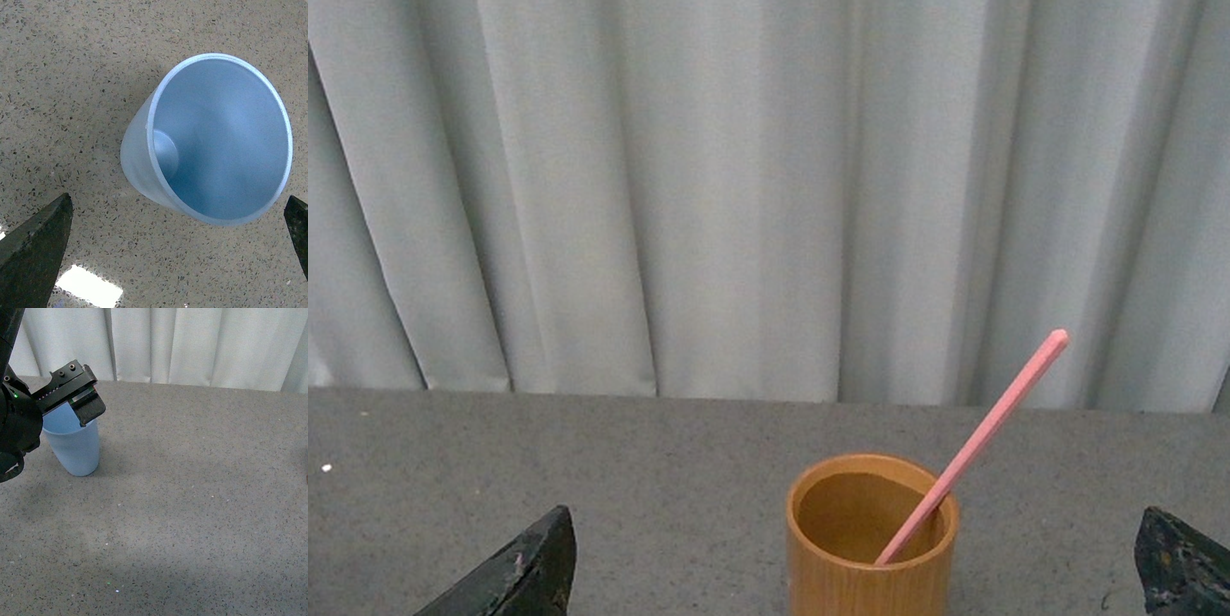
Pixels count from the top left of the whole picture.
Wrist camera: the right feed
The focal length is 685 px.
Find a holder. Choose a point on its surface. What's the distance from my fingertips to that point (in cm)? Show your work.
Where the fingertips would meet: at (840, 525), depth ≈ 10.0 cm
Holder: at (871, 596), depth ≈ 30.3 cm
Forward = object depth - fingertip depth = 30.3 - 10.0 = 20.3 cm
Right of the fingertips ≈ 3.0 cm
Down from the fingertips ≈ 7.7 cm
Straight-line distance = √(forward² + right² + down²) = √(20.3² + 3.0² + 7.7²) = 21.9 cm
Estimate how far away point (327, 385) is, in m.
0.67
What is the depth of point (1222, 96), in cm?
52.7
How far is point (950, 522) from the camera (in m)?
0.32
